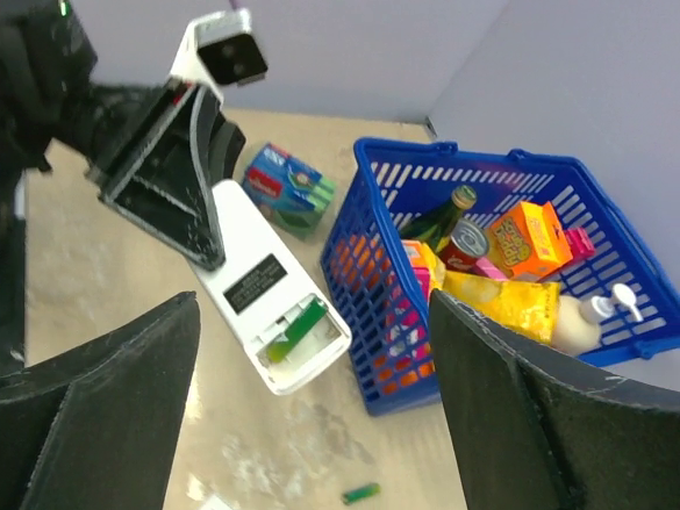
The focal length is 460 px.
Question: Which way, and how far, should the hand shift sideways to be centered on the green battery at [350, 497]? In mm, please.
Answer: 36 mm right.

Question: does the tool need to go right to center on the blue basket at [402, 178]
Answer: Yes.

Question: From the fingertips, how far forward (along the gripper axis) is the green battery at [350, 497]? In mm, please.
Answer: About 18 mm.

Question: remaining gripper advance to the blue basket? In mm, please.
Answer: About 348 mm.

